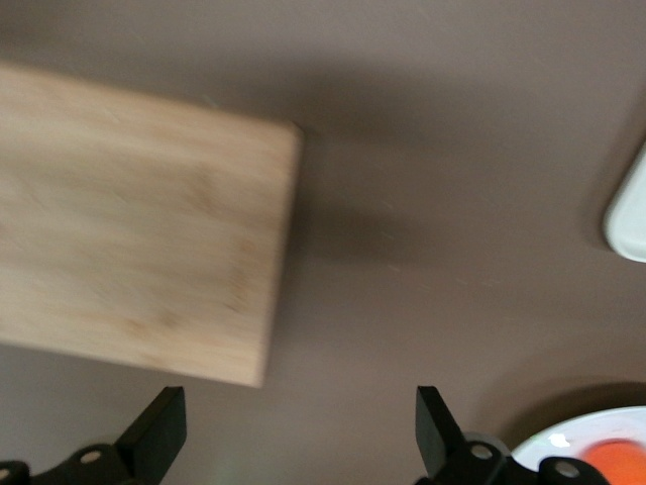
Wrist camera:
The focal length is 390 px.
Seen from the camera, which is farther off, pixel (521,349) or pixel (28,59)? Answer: pixel (521,349)
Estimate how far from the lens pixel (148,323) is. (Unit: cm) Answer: 32.8
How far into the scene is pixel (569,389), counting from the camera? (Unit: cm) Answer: 36.8
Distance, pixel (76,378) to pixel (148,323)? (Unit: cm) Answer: 13.2
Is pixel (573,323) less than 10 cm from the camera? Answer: no
